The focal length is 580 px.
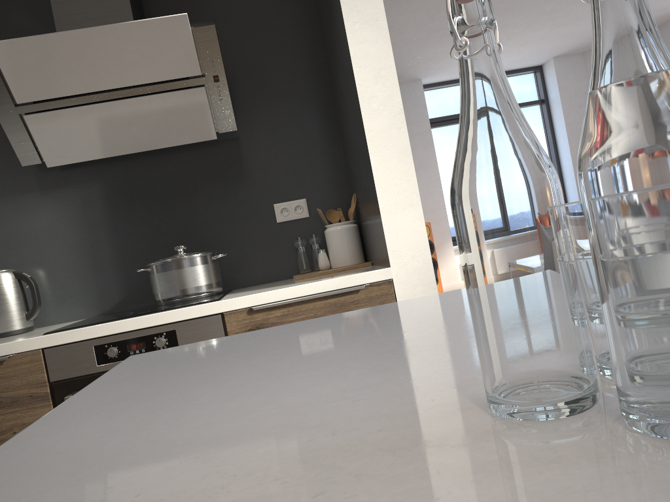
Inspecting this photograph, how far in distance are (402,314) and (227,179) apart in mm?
1864

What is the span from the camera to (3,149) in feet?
8.14

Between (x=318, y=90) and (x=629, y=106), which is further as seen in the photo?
(x=318, y=90)

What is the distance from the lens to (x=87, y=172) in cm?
251

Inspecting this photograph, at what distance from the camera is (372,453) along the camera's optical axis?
0.33 m

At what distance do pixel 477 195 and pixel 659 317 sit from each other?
0.11 m

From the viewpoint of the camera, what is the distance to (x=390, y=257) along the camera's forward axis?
2.03 m

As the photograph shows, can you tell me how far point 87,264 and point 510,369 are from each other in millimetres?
2478

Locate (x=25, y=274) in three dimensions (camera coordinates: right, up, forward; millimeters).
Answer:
(-1240, -96, 2328)

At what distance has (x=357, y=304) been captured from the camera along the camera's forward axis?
2021 millimetres

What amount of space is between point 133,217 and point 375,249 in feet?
3.53

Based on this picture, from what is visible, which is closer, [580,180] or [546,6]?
[580,180]

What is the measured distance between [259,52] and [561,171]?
23.4 feet

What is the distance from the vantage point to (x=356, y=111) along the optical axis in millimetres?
2106

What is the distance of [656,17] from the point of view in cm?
731

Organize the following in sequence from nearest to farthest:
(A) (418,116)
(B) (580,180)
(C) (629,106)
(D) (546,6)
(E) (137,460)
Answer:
(C) (629,106)
(B) (580,180)
(E) (137,460)
(D) (546,6)
(A) (418,116)

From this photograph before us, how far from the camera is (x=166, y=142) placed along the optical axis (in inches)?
97.1

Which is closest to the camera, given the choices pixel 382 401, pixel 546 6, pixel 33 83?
pixel 382 401

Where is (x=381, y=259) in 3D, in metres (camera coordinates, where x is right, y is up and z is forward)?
(0.18, -0.03, 2.18)

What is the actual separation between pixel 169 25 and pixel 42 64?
49 centimetres

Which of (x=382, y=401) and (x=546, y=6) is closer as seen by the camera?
(x=382, y=401)

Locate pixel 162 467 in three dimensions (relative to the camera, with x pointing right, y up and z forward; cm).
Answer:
(-11, -14, 37)

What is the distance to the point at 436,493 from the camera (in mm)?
264
